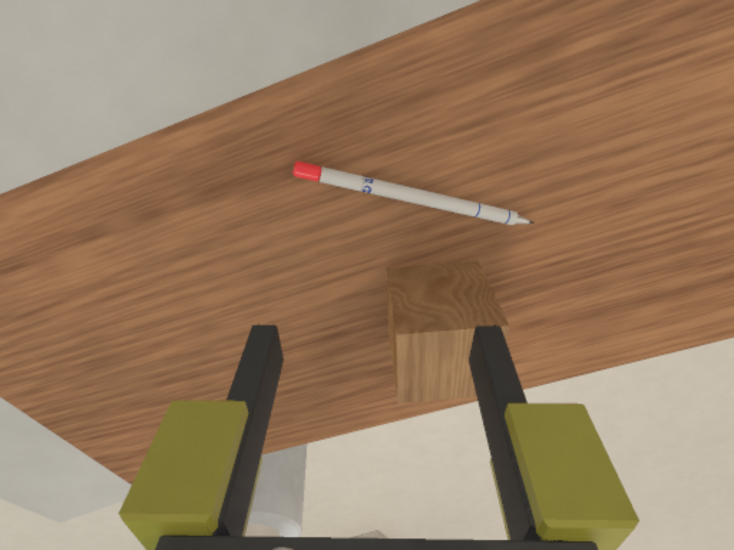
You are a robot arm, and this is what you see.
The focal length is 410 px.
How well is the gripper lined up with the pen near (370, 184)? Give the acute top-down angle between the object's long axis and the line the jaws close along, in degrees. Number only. 16
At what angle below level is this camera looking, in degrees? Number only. 53
